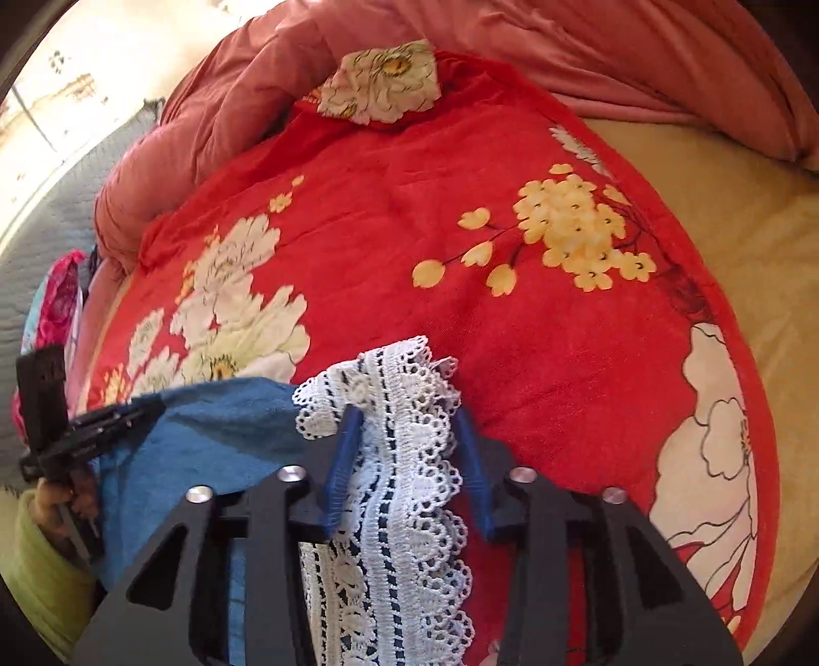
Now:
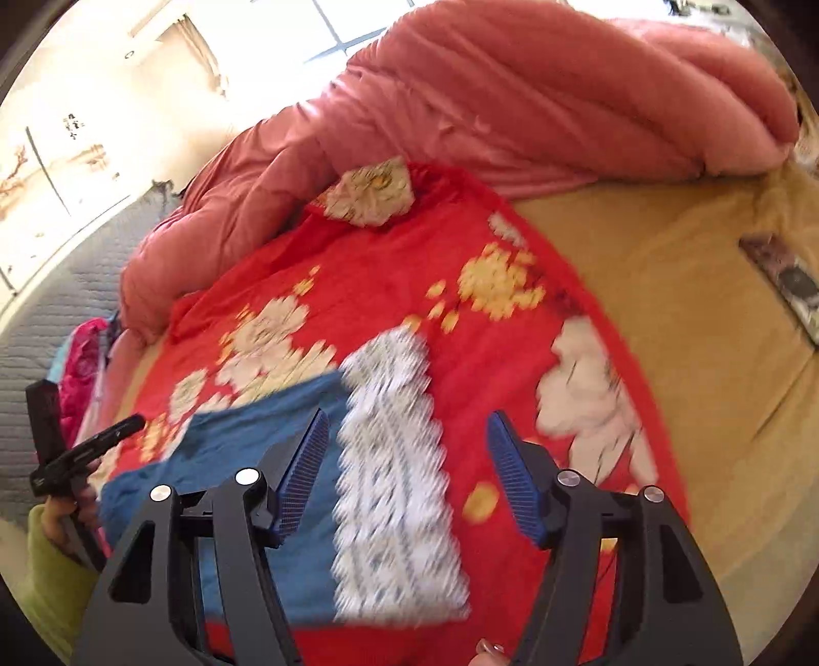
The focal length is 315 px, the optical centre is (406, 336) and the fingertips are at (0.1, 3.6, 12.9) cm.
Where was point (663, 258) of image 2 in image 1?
[783, 255]
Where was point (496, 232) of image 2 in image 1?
[566, 148]
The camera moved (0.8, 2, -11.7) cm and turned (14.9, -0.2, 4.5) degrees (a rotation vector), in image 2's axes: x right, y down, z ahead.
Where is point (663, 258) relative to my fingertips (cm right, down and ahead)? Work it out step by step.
Same point in image 1: (783, 255)
Lens distortion: too large to triangulate
Estimated depth ≈ 20.6 cm
Right of the camera ≈ 23.1 cm
Down from the camera ≈ -7.0 cm
From the fingertips = (right, down, depth) − fingertips = (23.1, -7.0, 20.6) − (0.1, 3.6, 12.9) = (23.0, -10.6, 7.7) cm
Between the fingers? no
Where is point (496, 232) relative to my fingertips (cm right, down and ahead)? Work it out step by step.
Same point in image 1: (566, 148)
Lens distortion: too large to triangulate
Estimated depth ≈ 31.6 cm
Right of the camera ≈ 9.7 cm
Down from the camera ≈ -11.1 cm
From the fingertips = (right, down, depth) − fingertips = (9.7, -11.1, 31.6) − (0.1, 3.6, 12.9) = (9.6, -14.7, 18.7) cm
Between the fingers? no
